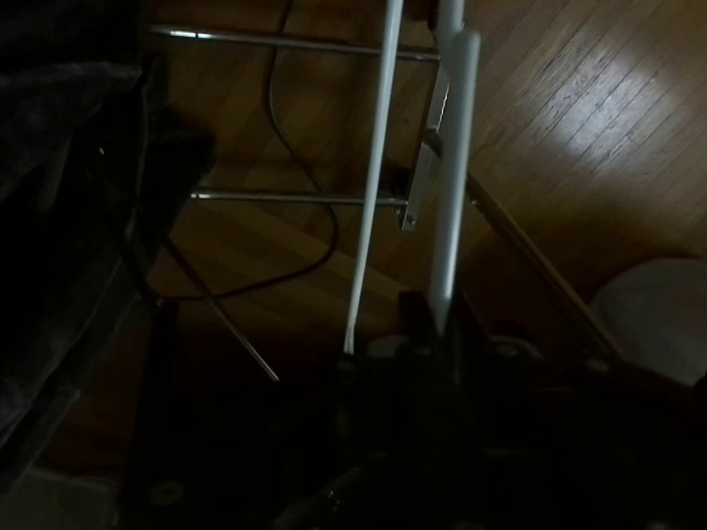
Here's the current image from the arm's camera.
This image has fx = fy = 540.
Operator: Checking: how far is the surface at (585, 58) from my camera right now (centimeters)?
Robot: 104.0 cm
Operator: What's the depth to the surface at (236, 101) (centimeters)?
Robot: 94.4 cm
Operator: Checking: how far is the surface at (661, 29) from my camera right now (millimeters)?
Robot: 1039 mm
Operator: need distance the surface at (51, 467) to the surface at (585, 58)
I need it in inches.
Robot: 59.7 in
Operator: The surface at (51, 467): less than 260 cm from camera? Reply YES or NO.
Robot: YES
